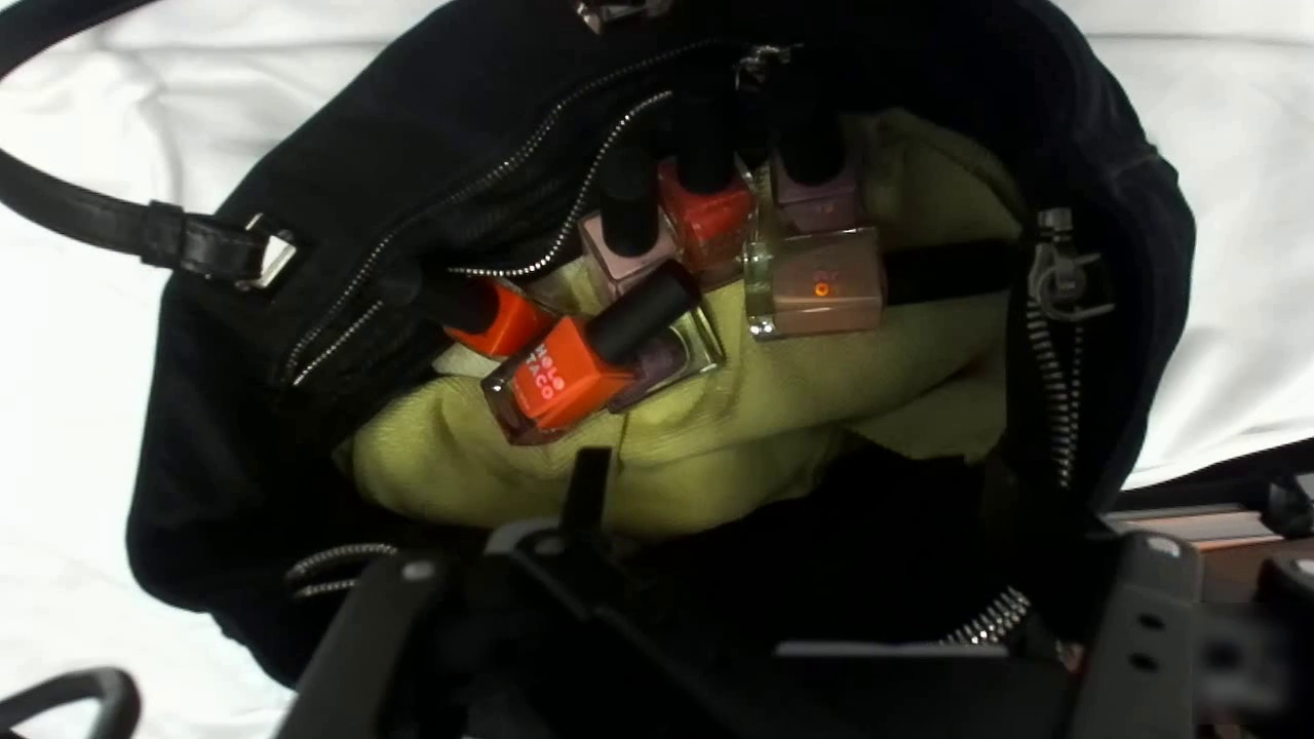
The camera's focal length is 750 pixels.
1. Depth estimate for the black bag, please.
about 20.4 cm
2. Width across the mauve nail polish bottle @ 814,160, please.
about 2.1 cm
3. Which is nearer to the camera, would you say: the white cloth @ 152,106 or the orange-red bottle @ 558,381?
the orange-red bottle
